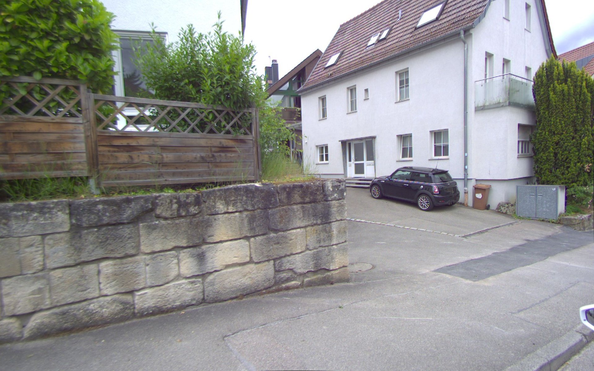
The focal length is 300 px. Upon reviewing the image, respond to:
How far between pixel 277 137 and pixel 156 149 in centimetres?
232

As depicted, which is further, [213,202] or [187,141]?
[187,141]

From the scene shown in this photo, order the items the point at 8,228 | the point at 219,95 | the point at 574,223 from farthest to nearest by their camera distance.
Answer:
the point at 574,223 → the point at 219,95 → the point at 8,228

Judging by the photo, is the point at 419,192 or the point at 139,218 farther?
the point at 419,192

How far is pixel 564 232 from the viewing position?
8.55m

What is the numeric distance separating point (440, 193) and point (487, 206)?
206 centimetres

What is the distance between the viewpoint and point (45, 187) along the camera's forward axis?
276cm

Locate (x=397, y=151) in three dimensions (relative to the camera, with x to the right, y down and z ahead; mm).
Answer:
(4741, -1663, 14709)

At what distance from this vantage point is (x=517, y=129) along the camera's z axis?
12.1 m

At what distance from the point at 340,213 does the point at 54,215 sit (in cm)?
304

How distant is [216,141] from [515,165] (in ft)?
40.2

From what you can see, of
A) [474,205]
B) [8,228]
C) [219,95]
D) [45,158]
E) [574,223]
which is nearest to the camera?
[8,228]

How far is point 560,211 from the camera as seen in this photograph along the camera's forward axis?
998 centimetres

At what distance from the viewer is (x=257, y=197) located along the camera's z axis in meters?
3.43

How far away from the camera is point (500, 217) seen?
1017 centimetres

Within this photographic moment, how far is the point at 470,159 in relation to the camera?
38.7 ft

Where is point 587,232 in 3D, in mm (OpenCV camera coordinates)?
(8564, 1263, 9052)

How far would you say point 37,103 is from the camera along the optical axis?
2.87 m

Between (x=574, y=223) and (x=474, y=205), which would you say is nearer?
(x=574, y=223)

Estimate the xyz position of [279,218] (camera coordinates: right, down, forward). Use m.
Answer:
(-0.23, 0.34, 3.57)

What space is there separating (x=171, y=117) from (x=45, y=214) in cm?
177

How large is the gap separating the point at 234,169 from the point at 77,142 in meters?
1.59

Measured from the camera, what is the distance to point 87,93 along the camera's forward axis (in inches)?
115
